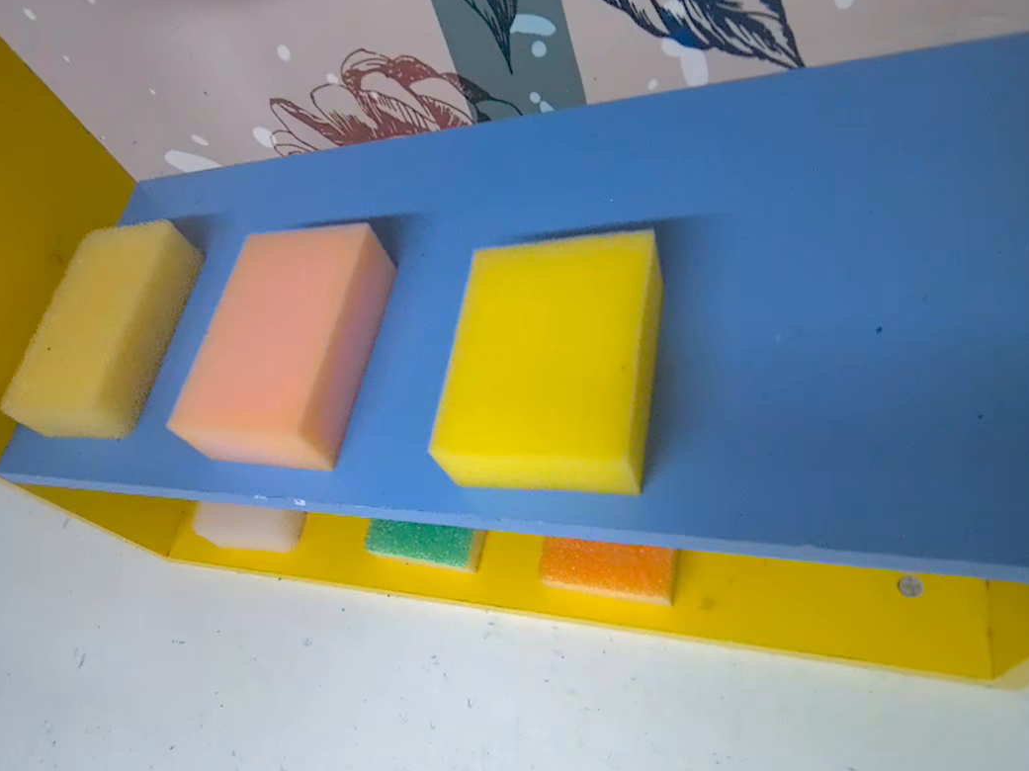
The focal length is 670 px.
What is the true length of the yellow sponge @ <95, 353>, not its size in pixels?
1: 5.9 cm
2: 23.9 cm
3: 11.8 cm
3
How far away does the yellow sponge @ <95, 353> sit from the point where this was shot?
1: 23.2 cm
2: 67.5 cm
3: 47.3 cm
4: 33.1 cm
4
